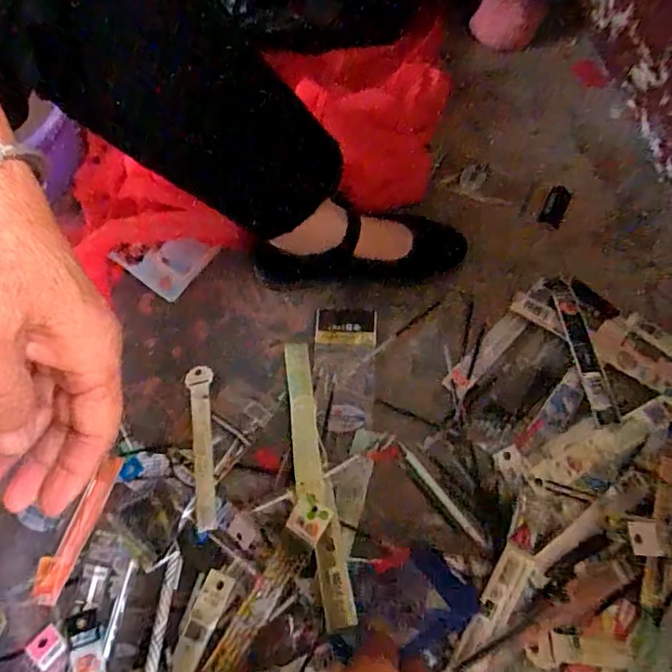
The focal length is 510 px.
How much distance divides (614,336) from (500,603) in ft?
1.003

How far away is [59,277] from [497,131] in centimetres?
69.5

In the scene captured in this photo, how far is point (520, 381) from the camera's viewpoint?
1.752 feet

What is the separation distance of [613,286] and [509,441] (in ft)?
0.771

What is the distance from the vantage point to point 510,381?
0.535m

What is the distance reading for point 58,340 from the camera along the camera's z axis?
181 mm

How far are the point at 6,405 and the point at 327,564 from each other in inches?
12.63

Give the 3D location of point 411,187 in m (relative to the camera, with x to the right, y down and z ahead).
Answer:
(0.098, -0.192, 0.663)

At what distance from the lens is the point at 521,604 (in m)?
0.426

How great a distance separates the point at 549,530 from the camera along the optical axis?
1.496 ft

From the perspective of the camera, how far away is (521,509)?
45.0 cm

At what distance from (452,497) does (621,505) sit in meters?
0.149

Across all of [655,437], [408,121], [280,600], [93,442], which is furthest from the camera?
[408,121]

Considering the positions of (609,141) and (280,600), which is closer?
(280,600)

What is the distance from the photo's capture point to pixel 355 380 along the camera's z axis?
0.540 m

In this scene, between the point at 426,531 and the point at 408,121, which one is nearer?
the point at 426,531

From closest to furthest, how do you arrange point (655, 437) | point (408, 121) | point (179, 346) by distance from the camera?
point (655, 437)
point (179, 346)
point (408, 121)

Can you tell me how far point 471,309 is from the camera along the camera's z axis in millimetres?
568

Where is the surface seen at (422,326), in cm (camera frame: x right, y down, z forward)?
(9.5, -1.1, 56.4)

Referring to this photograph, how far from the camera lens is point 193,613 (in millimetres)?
435

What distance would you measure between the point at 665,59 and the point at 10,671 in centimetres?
97.1

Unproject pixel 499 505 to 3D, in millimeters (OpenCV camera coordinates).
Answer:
(150, 156, 472)

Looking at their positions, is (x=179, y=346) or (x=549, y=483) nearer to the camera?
(x=549, y=483)
